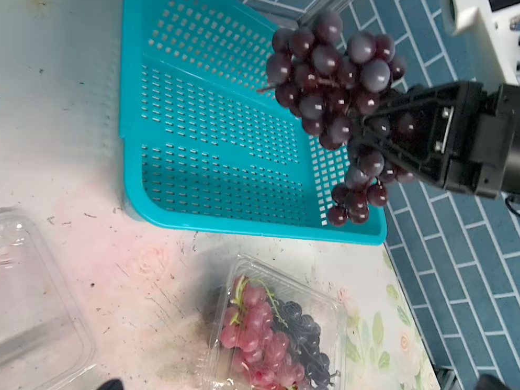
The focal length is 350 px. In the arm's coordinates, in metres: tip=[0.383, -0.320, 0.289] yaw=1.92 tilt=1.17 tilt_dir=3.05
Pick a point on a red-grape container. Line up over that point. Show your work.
Red-grape container: at (277, 339)
Spot straight below the gripper: (45, 389)
Error right in the image ≈ 0.170 m
Error up in the image ≈ 0.041 m
Image right, in the arm's axes = (cos(yaw), sin(yaw)) = (cos(1.92), sin(1.92)) = (-0.342, 0.940)
Image up, in the arm's axes = (-sin(yaw), cos(yaw)) = (-0.940, -0.342)
Move = error right × image right + error up × image up = 0.170 × (-0.342, 0.940) + 0.041 × (-0.940, -0.342) = (-0.097, 0.146) m
Target = tip + move = (0.383, -0.320) + (-0.097, 0.146) = (0.286, -0.174) m
Length of the move = √((-0.097)² + 0.146²) = 0.175 m
Lined up before the move (within 0.02 m)? 0.175 ≥ 0.02, so no
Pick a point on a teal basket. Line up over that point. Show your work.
Teal basket: at (225, 167)
Spot straight below the gripper: (45, 389)
Error right in the image ≈ 0.125 m
Error up in the image ≈ 0.232 m
Image right, in the arm's axes = (cos(yaw), sin(yaw)) = (cos(1.92), sin(1.92)) = (-0.342, 0.940)
Image up, in the arm's axes = (-sin(yaw), cos(yaw)) = (-0.940, -0.342)
Move = error right × image right + error up × image up = 0.125 × (-0.342, 0.940) + 0.232 × (-0.940, -0.342) = (-0.261, 0.038) m
Target = tip + move = (0.383, -0.320) + (-0.261, 0.038) = (0.122, -0.282) m
Length of the move = √((-0.261)² + 0.038²) = 0.264 m
Lined up before the move (within 0.02 m)? 0.264 ≥ 0.02, so no
